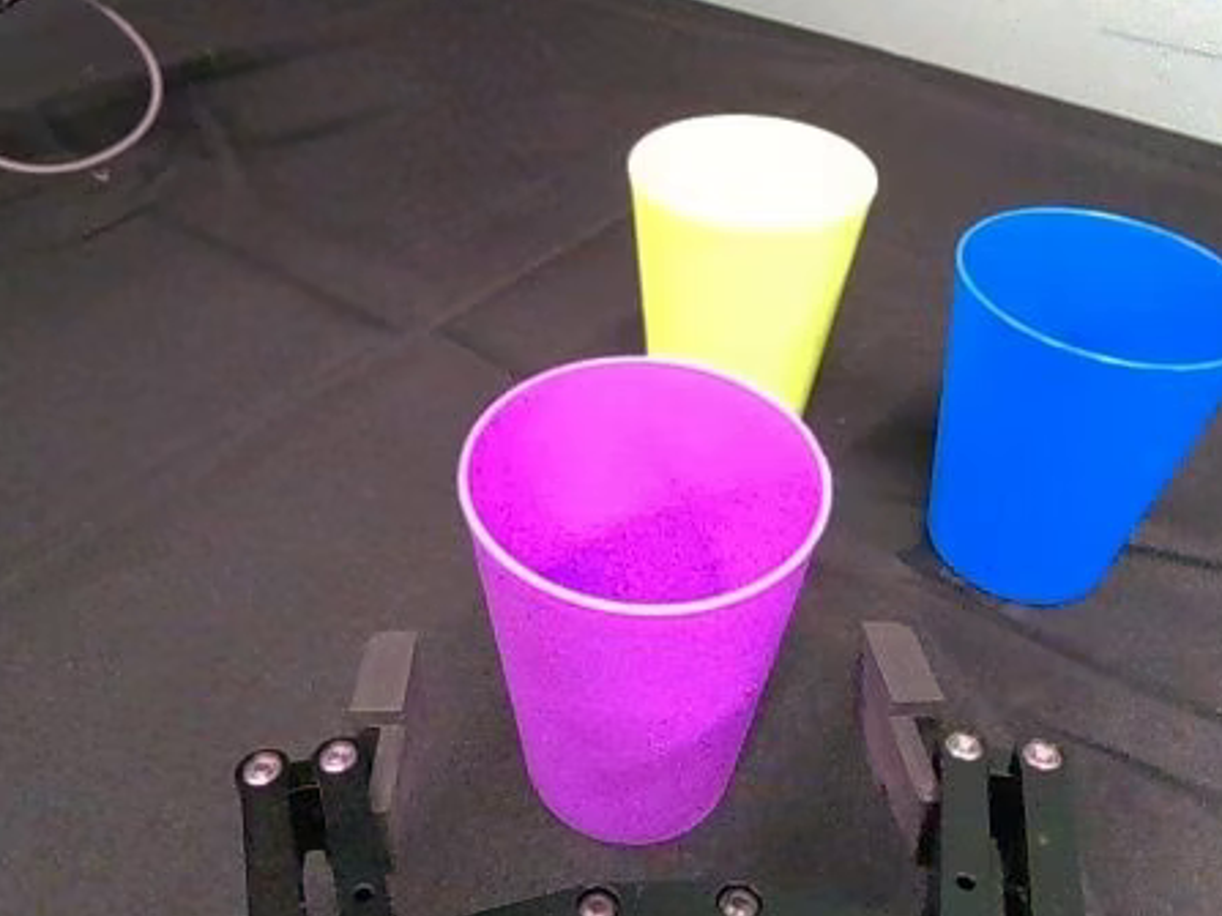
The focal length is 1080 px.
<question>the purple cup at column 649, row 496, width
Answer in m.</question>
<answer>0.054 meters</answer>
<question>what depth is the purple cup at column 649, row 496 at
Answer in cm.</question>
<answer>22.6 centimeters</answer>
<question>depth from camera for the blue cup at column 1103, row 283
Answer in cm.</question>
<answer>26.2 centimeters</answer>
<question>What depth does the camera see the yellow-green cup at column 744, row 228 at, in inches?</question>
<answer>9.9 inches</answer>
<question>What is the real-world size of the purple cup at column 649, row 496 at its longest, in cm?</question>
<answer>9.0 centimeters</answer>
